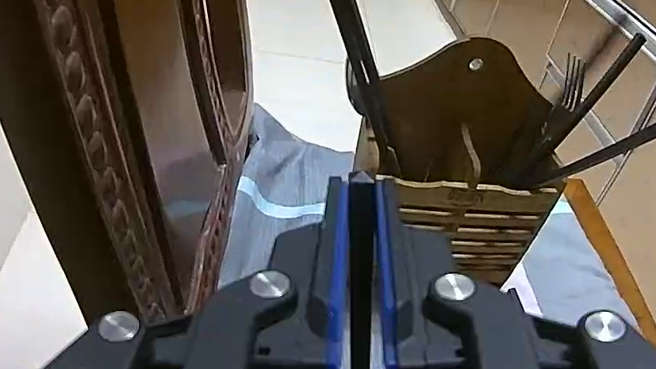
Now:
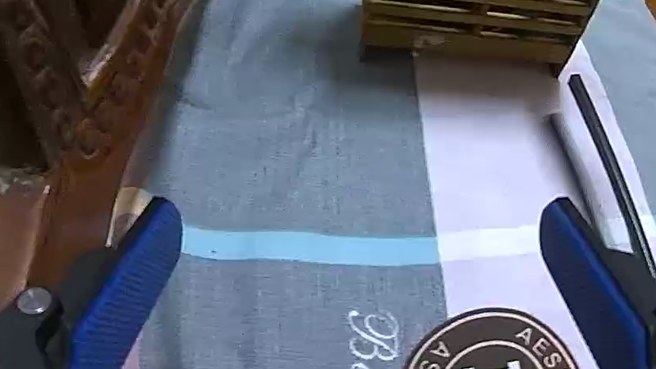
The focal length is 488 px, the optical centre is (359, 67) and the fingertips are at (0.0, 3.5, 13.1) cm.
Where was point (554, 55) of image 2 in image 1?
[495, 277]
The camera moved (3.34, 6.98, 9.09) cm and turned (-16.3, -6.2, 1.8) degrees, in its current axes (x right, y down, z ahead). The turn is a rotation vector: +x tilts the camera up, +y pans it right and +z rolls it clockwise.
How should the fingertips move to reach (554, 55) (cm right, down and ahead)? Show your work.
In image 1: (495, 277)
Lens distortion: too large to triangulate
Estimated depth ~ 29.5 cm
Right of the camera ~ 12.5 cm
Down from the camera ~ -0.8 cm
From the fingertips = (right, down, depth) - fingertips = (12.5, -0.8, 29.5) - (0.0, 3.5, 13.1) = (12.5, -4.3, 16.4) cm
Between the fingers? no
